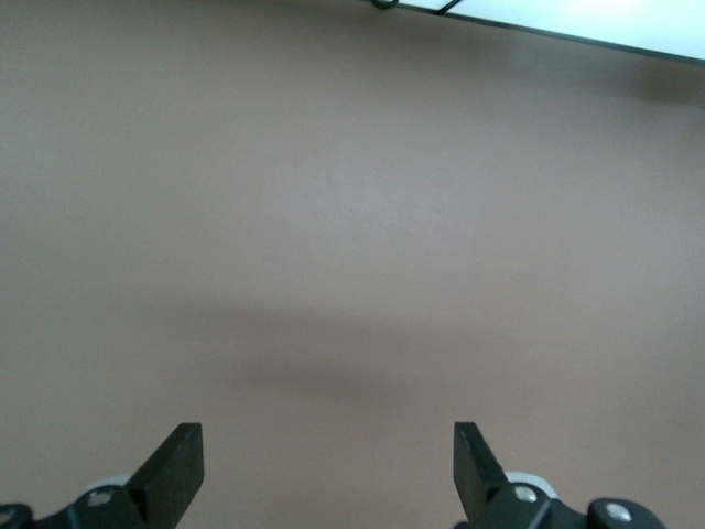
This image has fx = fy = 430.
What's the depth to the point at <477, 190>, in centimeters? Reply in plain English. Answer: The camera sees the point at <477, 190> at a depth of 53.6 cm.
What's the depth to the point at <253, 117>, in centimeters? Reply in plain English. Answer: The camera sees the point at <253, 117> at a depth of 52.3 cm.
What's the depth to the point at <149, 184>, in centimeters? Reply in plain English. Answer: The camera sees the point at <149, 184> at a depth of 52.3 cm.
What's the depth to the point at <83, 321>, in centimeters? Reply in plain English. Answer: The camera sees the point at <83, 321> at a depth of 52.7 cm.
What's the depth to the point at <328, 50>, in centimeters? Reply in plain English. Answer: The camera sees the point at <328, 50> at a depth of 52.3 cm.
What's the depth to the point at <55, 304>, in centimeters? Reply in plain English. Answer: The camera sees the point at <55, 304> at a depth of 52.5 cm.
